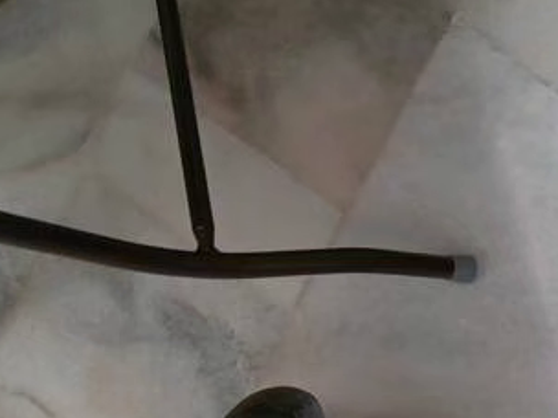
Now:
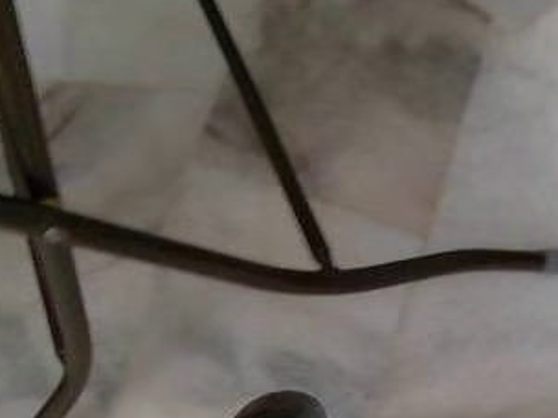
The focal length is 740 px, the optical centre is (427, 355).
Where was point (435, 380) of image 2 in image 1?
[321, 367]
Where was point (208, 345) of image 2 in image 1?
[109, 277]
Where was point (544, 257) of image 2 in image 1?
[453, 264]
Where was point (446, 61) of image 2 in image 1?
[415, 10]
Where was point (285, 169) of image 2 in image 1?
[189, 124]
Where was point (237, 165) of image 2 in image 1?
hidden
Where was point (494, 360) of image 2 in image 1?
[383, 360]
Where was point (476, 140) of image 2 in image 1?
[425, 111]
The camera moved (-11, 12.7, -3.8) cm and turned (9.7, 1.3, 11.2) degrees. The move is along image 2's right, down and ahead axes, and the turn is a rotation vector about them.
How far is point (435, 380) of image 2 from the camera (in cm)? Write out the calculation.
Same point in image 1: (321, 367)
Lens distortion: small
Corrected for the turn = (321, 367) rotated by (-9.7, -1.3, -11.2) degrees = (318, 516)
Disparity in y = 516 - 380 = 136 px
Pixels from centre = 516 - 355 = 161 px
Depth = (focal length · move down - pixels from centre · move ahead) / disparity = (740 · 12.7 - 161 · (-3.8)) / 136 = (9398 - (-611.8)) / 136 = 10009.8 / 136 = 73.6 cm
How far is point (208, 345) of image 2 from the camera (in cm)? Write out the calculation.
Same point in image 1: (109, 277)
Lens distortion: small
Corrected for the turn = (109, 277) rotated by (-9.7, -1.3, -11.2) degrees = (91, 468)
Disparity in y = 468 - 345 = 123 px
Pixels from centre = 468 - 355 = 113 px
Depth = (focal length · move down - pixels from centre · move ahead) / disparity = (740 · 12.7 - 113 · (-3.8)) / 123 = (9398 - (-429.4)) / 123 = 9827.4 / 123 = 79.9 cm
